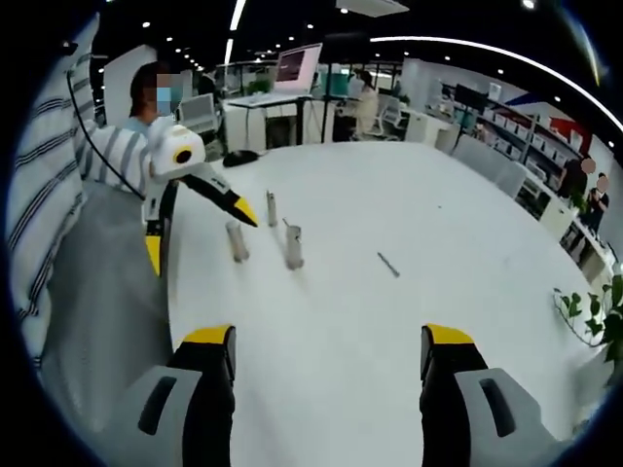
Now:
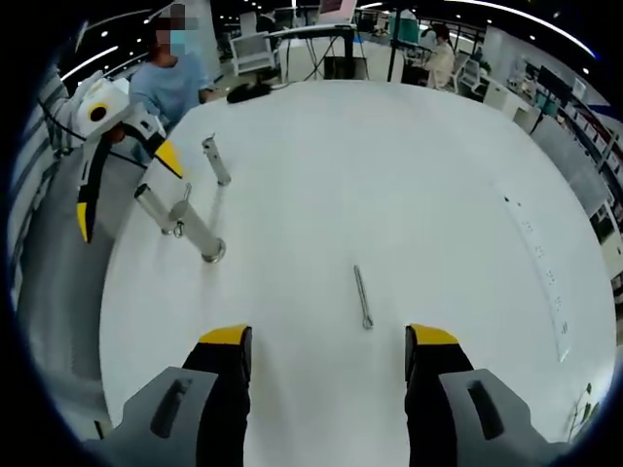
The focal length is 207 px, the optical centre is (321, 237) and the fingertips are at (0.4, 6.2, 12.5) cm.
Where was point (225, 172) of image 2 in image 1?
[275, 217]
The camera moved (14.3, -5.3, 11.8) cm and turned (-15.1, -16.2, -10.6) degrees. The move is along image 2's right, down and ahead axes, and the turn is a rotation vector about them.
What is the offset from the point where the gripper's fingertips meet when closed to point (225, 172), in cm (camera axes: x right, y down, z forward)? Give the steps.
In image 1: (275, 217)
Lens distortion: too large to triangulate
Depth by eye ≈ 21.6 cm
Right of the camera ≈ -11.4 cm
Down from the camera ≈ -7.6 cm
Offset = (right, down, depth) - fingertips = (-11.4, -7.6, 21.6) - (0.4, 6.2, 12.5) = (-11.8, -13.8, 9.1) cm
Between the fingers? no
